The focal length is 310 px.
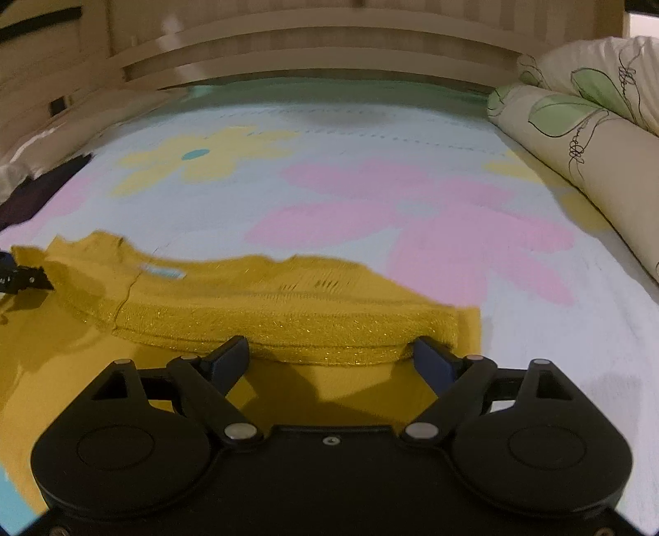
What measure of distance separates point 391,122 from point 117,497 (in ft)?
1.749

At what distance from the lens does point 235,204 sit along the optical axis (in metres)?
0.276

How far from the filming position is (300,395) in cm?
12.7

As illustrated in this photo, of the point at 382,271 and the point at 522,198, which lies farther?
the point at 522,198

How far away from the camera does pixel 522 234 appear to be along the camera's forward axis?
0.232 metres

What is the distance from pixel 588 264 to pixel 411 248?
161 mm

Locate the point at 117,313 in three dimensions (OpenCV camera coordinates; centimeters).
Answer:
(-12.4, 2.1, 14.2)

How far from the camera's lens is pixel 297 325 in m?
0.143

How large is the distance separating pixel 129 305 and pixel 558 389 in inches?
7.59

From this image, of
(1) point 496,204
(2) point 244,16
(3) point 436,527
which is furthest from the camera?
(2) point 244,16

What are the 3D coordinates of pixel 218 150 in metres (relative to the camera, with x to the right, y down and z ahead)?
(-0.168, -0.177, 0.393)

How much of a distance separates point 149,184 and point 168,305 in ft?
0.921

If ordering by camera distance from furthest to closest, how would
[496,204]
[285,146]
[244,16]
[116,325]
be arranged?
1. [244,16]
2. [285,146]
3. [496,204]
4. [116,325]

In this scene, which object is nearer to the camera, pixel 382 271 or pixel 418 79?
pixel 382 271

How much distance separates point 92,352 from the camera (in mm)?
133

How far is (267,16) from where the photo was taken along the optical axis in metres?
0.638

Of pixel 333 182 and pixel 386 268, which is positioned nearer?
pixel 386 268

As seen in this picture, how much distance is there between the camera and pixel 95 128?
565 mm

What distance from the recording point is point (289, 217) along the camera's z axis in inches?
10.03

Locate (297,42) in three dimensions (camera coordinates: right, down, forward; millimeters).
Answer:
(-115, -665, 701)

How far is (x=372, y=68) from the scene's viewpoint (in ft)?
2.346

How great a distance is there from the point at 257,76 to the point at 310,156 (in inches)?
25.55

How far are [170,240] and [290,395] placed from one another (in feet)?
0.607
